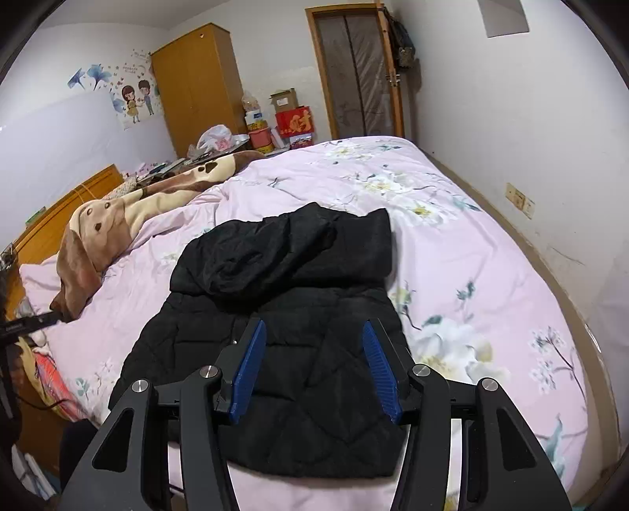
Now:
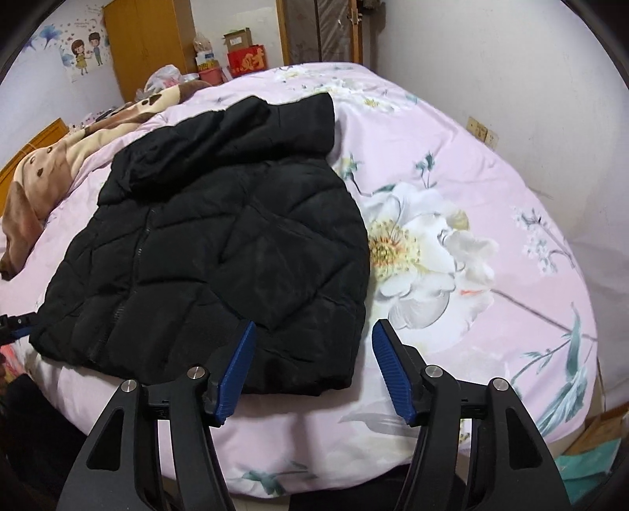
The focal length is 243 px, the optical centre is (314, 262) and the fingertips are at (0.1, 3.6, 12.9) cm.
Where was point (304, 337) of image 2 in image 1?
[368, 449]
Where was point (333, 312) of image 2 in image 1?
[388, 436]
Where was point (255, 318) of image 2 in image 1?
[337, 434]
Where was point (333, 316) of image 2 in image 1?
[388, 439]
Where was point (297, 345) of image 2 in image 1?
[364, 454]
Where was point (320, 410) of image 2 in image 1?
[372, 487]
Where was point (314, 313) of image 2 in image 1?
[376, 436]
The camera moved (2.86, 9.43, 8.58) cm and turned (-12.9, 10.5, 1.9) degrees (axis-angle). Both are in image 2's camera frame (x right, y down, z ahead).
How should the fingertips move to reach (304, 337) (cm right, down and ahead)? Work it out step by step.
In image 1: (368, 449)
Lens distortion: too large to triangulate
Depth by eye: about 14.6 cm
Right of the camera = (x - centre x) * depth / focal length = (304 - 314) * 14.6 / 243 = -0.6 cm
Down from the camera = (y - centre y) * depth / focal length = (337 - 262) * 14.6 / 243 = 4.5 cm
Offset = (right, down, depth) - fingertips = (-0.6, 4.5, 14.6) - (0.1, 3.6, 12.9) = (-0.7, 0.9, 1.7) cm
If I closed now, would that point be between the fingertips? maybe
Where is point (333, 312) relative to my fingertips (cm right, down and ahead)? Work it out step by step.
In image 1: (388, 436)
Lens distortion: too large to triangulate
Depth by eye: about 15.5 cm
Right of the camera = (x - centre x) * depth / focal length = (333 - 314) * 15.5 / 243 = 1.2 cm
Down from the camera = (y - centre y) * depth / focal length = (312 - 262) * 15.5 / 243 = 3.2 cm
Offset = (right, down, depth) - fingertips = (1.2, 3.2, 15.5) - (0.1, 3.6, 12.9) = (1.1, -0.4, 2.6) cm
If I closed now, would that point be between the fingertips? no
